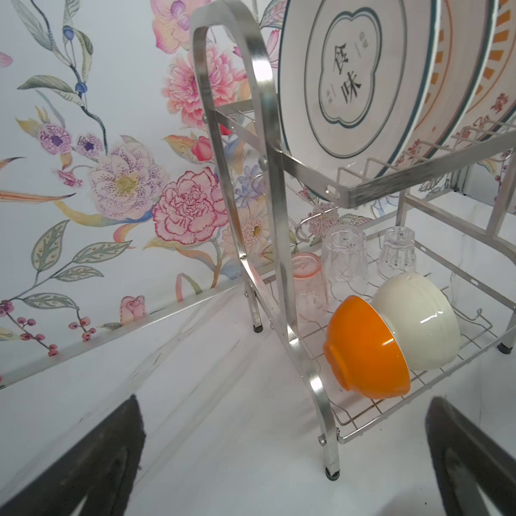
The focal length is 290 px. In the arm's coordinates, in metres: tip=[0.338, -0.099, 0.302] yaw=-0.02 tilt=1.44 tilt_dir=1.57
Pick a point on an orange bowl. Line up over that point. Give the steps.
Orange bowl: pixel (367, 353)
Where the gripper would land: below the image
Offset right in the image ≈ 0.074 m
Offset up in the image ≈ 0.143 m
Image right, in the arm's axes = (cos(yaw), sin(yaw)) = (cos(-0.02), sin(-0.02)) = (1.000, -0.020)
Image up, in the arm's axes = (-sin(yaw), cos(yaw)) = (0.020, 1.000)
Move = offset right · image right + offset up · image up = 0.074 · (1.000, -0.020) + 0.143 · (0.020, 1.000) = (0.077, 0.142) m
New position = tip + move = (0.338, -0.099) + (0.077, 0.142) = (0.415, 0.043) m
Distance to move = √(0.077² + 0.142²) = 0.162 m
Lined up before moving (within 0.02 m)? 0.162 ≥ 0.02, so no
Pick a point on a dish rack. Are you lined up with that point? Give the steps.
Dish rack: pixel (390, 187)
Where the gripper would land: below the image
Offset right in the image ≈ 0.063 m
Offset up in the image ≈ 0.099 m
Image right, in the arm's axes = (cos(yaw), sin(yaw)) = (cos(-0.02), sin(-0.02)) = (1.000, -0.020)
Image up, in the arm's axes = (-sin(yaw), cos(yaw)) = (0.020, 1.000)
Move = offset right · image right + offset up · image up = 0.063 · (1.000, -0.020) + 0.099 · (0.020, 1.000) = (0.065, 0.098) m
New position = tip + move = (0.338, -0.099) + (0.065, 0.098) = (0.403, -0.001) m
Distance to move = √(0.065² + 0.098²) = 0.118 m
Lined up (within 0.02 m)? 0.118 ≥ 0.02, so no
